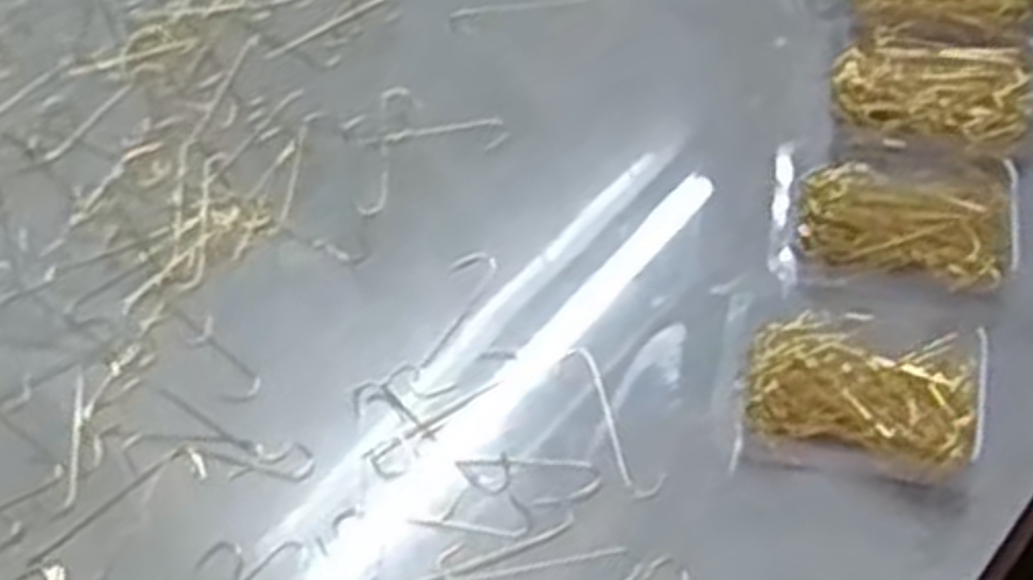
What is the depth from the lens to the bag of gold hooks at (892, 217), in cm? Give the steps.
Edges: (795, 214), (1015, 235)
Physical size across the view ≈ 7.8 cm
Size in pixels = √((1015 − 795)² + (235 − 214)²) = 221 px
Focal length ≈ 1420 px
Depth = focal length × physical size / size in pixels = 1420 × 7.8 / 221 = 50.1 cm
